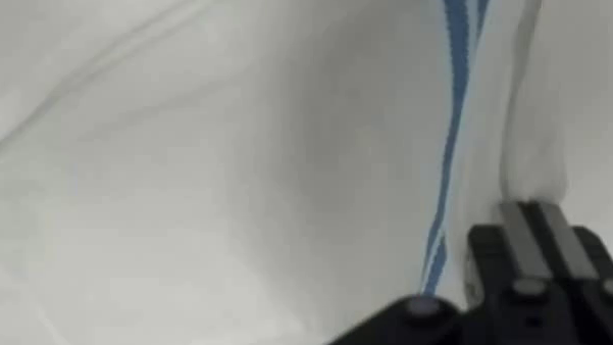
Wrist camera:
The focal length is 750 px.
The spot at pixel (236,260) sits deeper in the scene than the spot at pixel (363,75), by 6.0 centimeters.
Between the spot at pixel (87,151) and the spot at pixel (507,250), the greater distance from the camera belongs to the spot at pixel (87,151).
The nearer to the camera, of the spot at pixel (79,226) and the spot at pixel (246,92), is the spot at pixel (246,92).
